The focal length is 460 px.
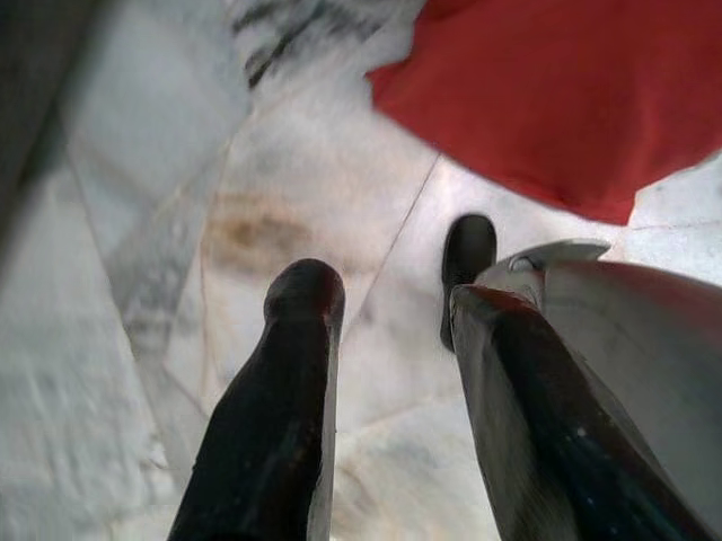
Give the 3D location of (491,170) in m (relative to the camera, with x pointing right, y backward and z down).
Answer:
(0.160, -0.580, -0.124)

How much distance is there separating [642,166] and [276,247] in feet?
1.466

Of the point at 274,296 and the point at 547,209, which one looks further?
the point at 547,209

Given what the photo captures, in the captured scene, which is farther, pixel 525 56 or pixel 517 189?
pixel 517 189

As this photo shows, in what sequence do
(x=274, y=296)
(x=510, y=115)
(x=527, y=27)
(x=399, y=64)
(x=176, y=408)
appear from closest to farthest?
(x=274, y=296)
(x=527, y=27)
(x=510, y=115)
(x=399, y=64)
(x=176, y=408)

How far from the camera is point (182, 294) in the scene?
0.662 metres

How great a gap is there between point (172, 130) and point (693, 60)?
0.596m

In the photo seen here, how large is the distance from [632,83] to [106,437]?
2.624 ft

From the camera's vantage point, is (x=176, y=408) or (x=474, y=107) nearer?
(x=474, y=107)

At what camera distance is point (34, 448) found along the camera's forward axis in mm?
710

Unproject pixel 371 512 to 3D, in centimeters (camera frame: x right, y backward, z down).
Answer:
(1.1, -65.4, 34.7)

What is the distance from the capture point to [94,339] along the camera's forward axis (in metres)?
0.684

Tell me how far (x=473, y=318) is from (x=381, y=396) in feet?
1.889

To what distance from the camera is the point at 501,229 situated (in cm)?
60.8

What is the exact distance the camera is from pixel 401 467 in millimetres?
644

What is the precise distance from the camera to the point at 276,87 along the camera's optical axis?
2.048ft

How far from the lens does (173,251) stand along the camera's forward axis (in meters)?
0.657

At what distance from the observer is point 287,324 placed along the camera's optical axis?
0.075 meters

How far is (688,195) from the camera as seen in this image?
0.586 m

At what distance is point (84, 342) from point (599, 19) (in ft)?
2.447

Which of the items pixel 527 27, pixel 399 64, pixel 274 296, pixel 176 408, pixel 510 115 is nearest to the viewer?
pixel 274 296

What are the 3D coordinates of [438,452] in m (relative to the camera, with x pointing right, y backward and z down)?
(0.103, -0.638, 0.255)

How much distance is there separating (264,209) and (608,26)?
17.74 inches
